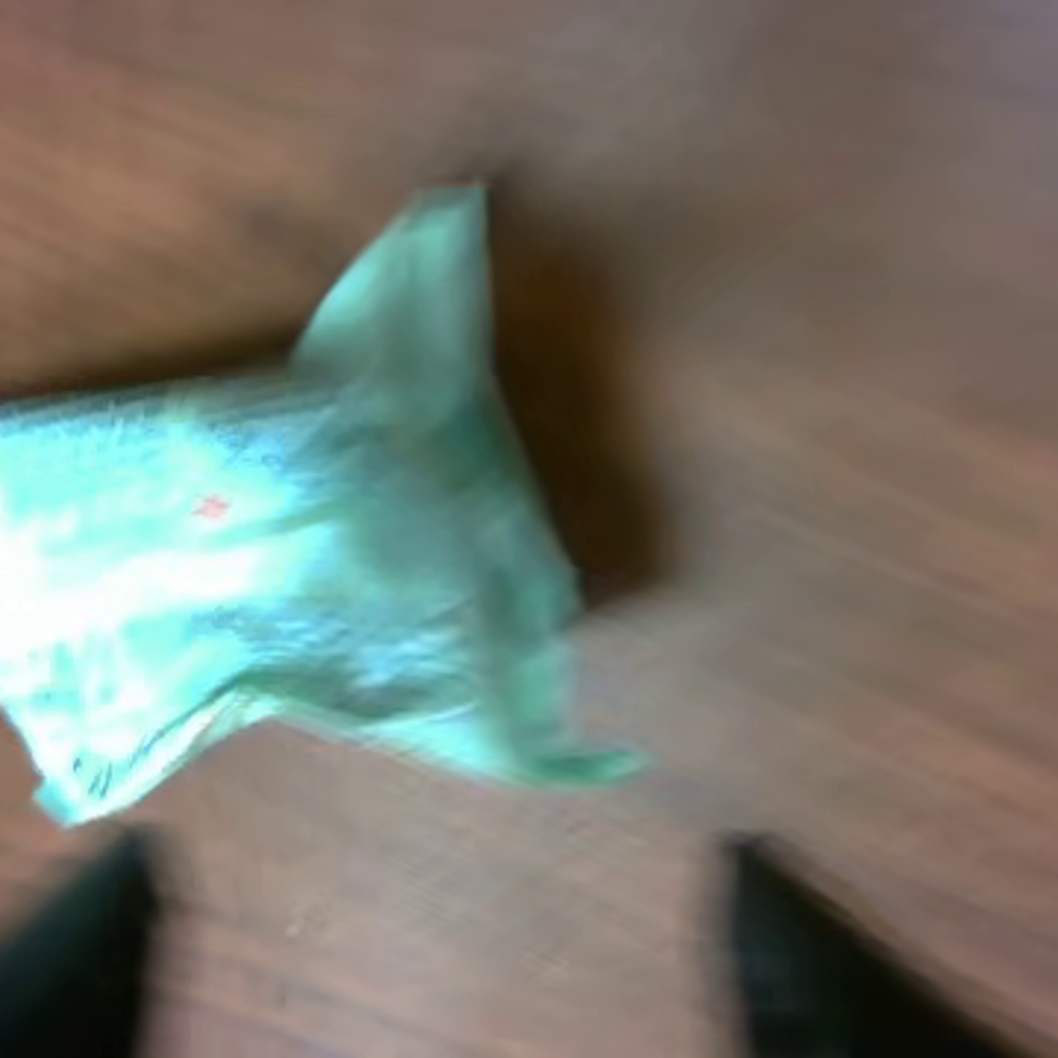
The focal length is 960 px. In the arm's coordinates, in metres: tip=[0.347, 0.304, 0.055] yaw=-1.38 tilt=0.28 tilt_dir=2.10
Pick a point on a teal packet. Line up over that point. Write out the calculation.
Teal packet: pixel (227, 553)
Going straight down, the gripper lands at: (570, 563)
Error right in the picture ≈ -0.039 m
Error up in the picture ≈ 0.015 m
Picture right, in the arm's axes = (cos(yaw), sin(yaw)) = (cos(-1.38), sin(-1.38)) = (0.190, -0.982)
Picture up, in the arm's axes = (-sin(yaw), cos(yaw)) = (0.982, 0.190)
Move = error right × picture right + error up × picture up = -0.039 × (0.190, -0.982) + 0.015 × (0.982, 0.190) = (0.007, 0.041) m
New position = tip + move = (0.347, 0.304) + (0.007, 0.041) = (0.354, 0.345) m
Distance to move = √(0.007² + 0.041²) = 0.042 m
Lined up before moving (within 0.02 m)? 0.042 ≥ 0.02, so no
